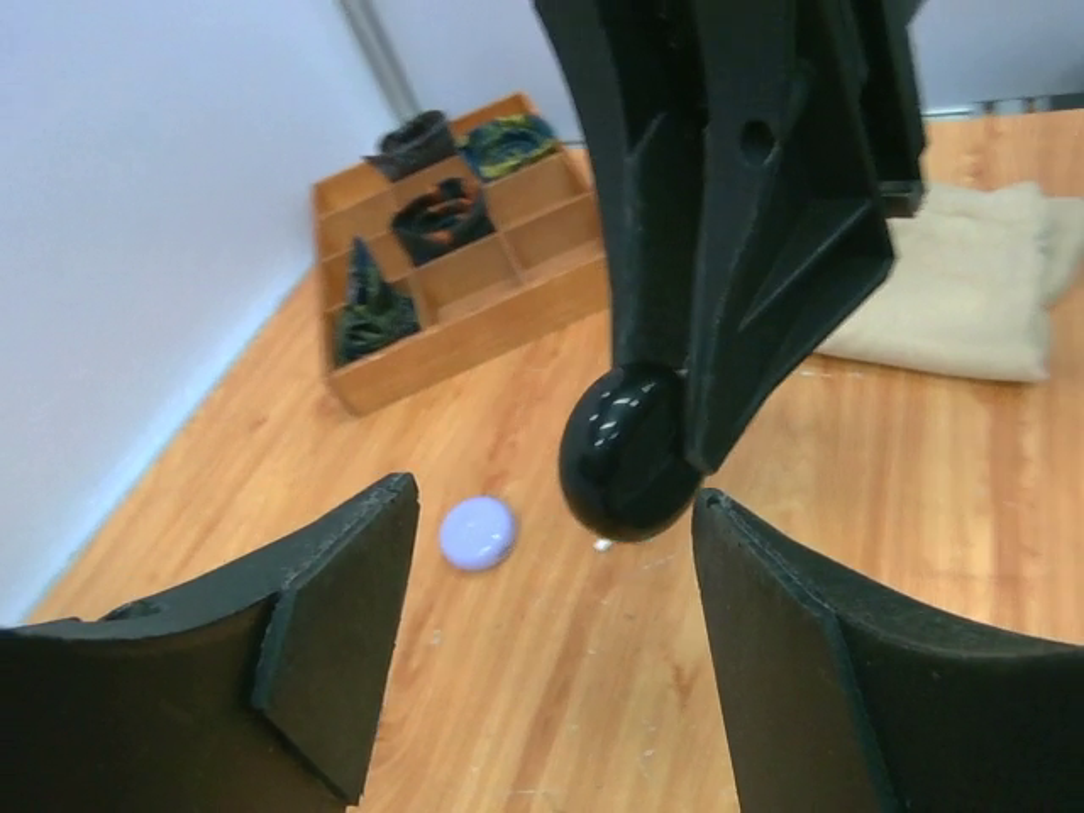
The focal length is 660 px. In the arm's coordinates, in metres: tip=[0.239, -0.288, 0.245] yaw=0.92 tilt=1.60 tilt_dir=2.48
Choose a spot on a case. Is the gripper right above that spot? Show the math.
Case: at (624, 454)
Going straight down, the gripper lands at: (711, 762)
Error right in the image ~ 0.016 m, after correcting for the viewing angle (in raw pixels, the point is left of the landing spot)
Error up in the image ~ 0.014 m
Image right, in the arm's axes = (cos(yaw), sin(yaw)) = (cos(0.92), sin(0.92)) = (0.606, 0.796)
Image up, in the arm's axes = (-sin(yaw), cos(yaw)) = (-0.796, 0.606)
Move = error right * image right + error up * image up = 0.016 * (0.606, 0.796) + 0.014 * (-0.796, 0.606) = (-0.001, 0.021) m
New position = tip + move = (0.239, -0.288) + (-0.001, 0.021) = (0.238, -0.267) m
Length of the move = sqrt((-0.001)**2 + 0.021**2) = 0.021 m
Lined up (within 0.02 m)? 0.021 >= 0.02, so no
